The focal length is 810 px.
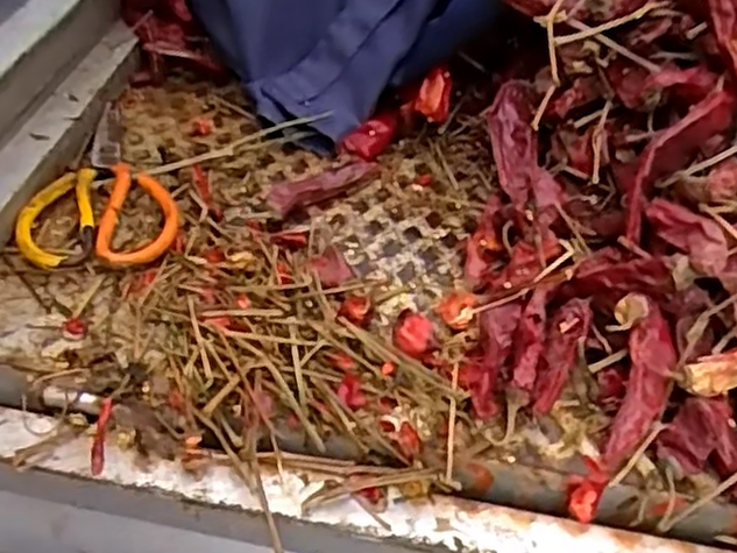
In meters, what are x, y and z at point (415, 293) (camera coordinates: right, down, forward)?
(0.029, 0.012, 0.520)

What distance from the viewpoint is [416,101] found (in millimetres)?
638

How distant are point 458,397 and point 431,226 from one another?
0.550ft

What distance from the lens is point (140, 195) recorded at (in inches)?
22.38

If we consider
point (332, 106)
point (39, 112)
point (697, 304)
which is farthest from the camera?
point (332, 106)

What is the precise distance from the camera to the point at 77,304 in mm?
485

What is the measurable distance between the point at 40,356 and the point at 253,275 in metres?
0.135

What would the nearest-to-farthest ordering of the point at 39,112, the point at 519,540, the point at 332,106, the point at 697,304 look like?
the point at 519,540 < the point at 697,304 < the point at 39,112 < the point at 332,106

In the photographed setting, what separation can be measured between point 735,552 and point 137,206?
420mm

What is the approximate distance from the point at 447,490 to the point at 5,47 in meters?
0.390

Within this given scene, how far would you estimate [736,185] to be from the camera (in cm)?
46.5

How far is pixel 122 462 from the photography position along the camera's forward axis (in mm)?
413

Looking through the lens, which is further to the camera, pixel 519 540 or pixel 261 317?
pixel 261 317

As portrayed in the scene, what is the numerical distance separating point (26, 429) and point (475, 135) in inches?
16.06

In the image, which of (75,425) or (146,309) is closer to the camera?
(75,425)

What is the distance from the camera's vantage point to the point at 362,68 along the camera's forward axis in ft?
2.187

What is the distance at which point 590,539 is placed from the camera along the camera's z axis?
16.19 inches

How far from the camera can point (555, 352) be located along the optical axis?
46.0 centimetres

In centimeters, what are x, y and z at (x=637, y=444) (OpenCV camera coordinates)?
(13.9, 8.8, 43.0)

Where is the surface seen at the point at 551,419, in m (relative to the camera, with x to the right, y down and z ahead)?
(0.100, 0.079, 0.452)

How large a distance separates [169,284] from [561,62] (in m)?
0.293

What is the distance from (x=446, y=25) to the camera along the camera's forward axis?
2.160ft

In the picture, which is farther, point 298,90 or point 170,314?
point 298,90
